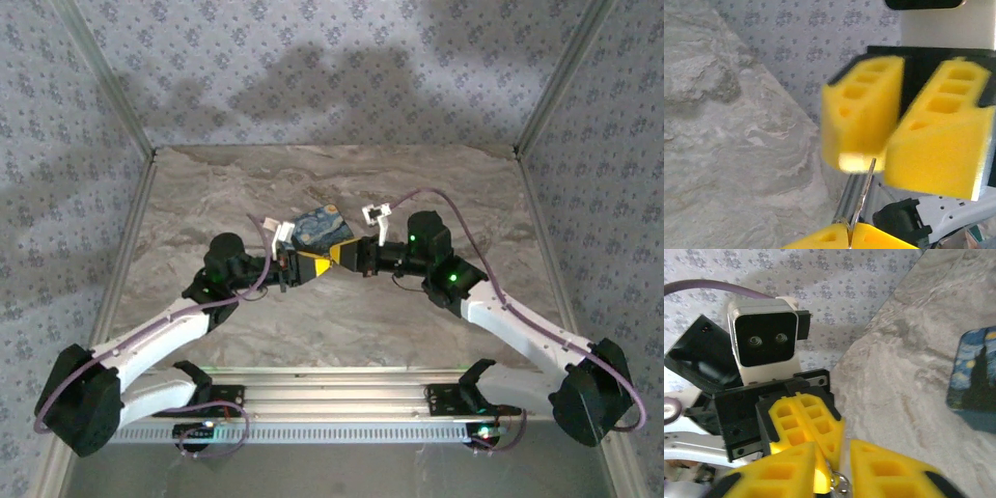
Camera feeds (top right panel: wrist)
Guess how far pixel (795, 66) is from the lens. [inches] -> 28.0
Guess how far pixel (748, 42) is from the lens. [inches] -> 28.6
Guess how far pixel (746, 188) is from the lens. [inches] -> 16.2
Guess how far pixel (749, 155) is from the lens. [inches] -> 18.0
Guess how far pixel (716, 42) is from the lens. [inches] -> 23.5
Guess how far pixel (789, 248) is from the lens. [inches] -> 2.9
